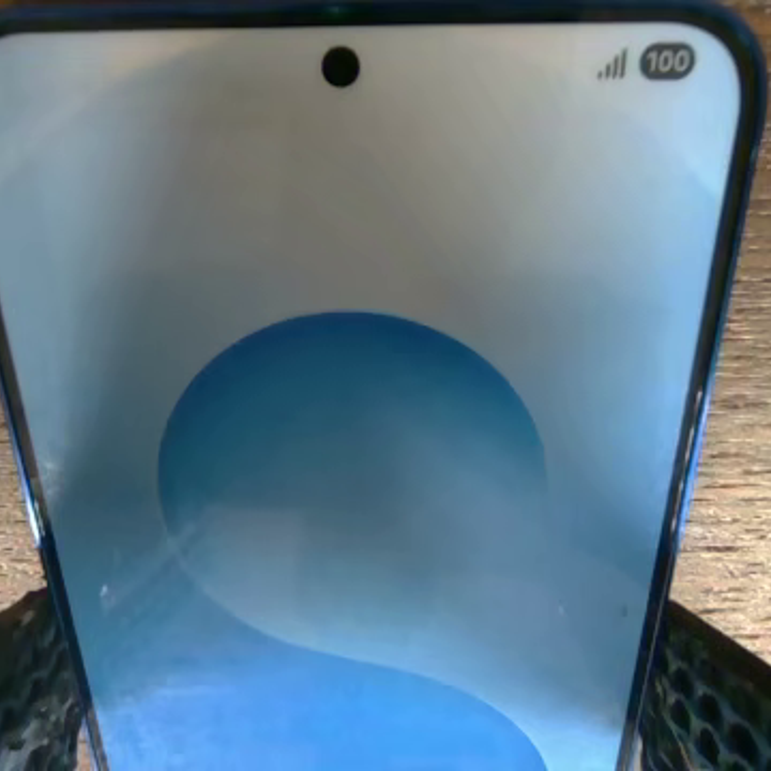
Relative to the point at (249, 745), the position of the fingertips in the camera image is higher.
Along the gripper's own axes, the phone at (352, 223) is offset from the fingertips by 0 cm left, 6 cm up and 1 cm back.
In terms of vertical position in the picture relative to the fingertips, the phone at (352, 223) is further up.
